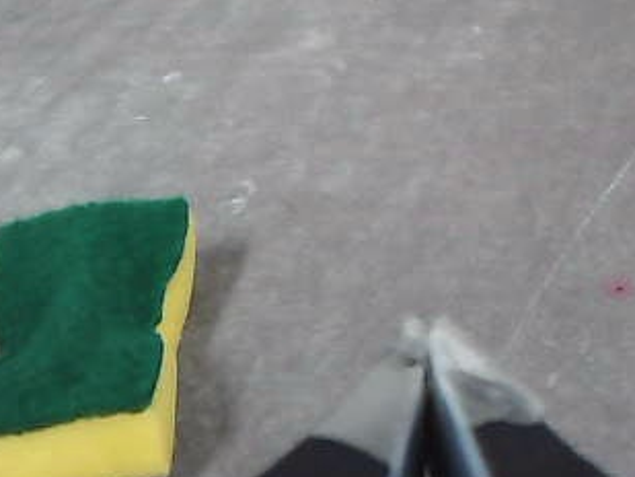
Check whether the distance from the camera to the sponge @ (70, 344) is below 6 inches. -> Nope
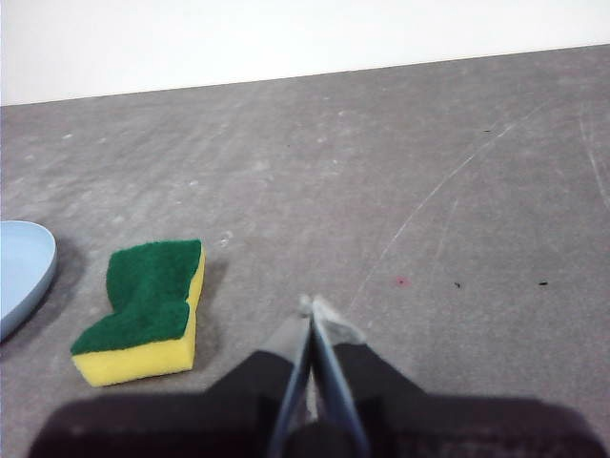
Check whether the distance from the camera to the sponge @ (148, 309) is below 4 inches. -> Nope
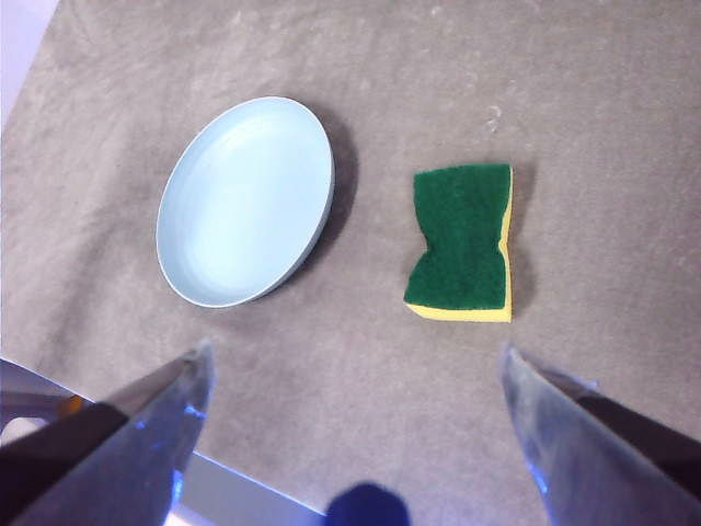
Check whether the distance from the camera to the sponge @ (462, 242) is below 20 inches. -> Yep
